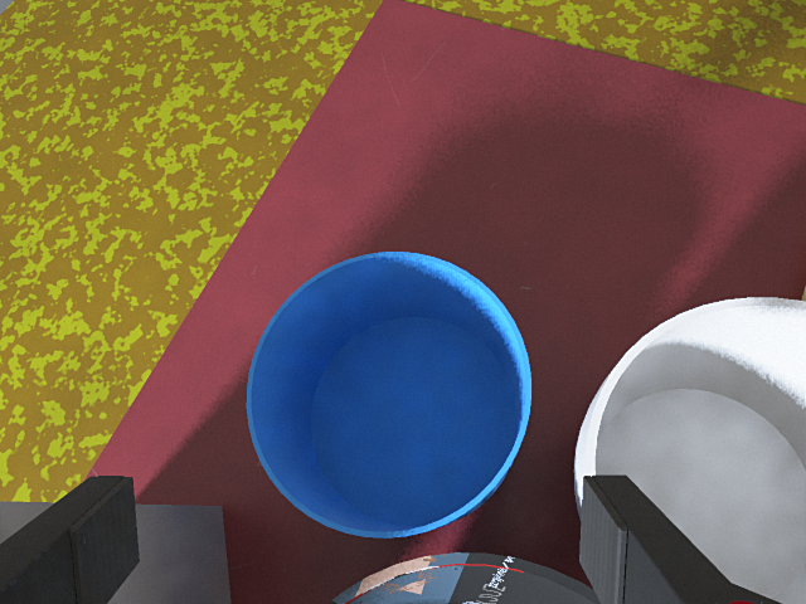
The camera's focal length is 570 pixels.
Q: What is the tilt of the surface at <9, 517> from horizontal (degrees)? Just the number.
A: 90
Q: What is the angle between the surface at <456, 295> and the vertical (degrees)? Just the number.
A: 0
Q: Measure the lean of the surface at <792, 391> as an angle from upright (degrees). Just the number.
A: 11
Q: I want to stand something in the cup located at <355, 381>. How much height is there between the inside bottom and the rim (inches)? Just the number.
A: 2.7
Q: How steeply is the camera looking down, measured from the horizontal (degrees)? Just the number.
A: 68
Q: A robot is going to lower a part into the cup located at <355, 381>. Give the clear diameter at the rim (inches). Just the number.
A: 3.6
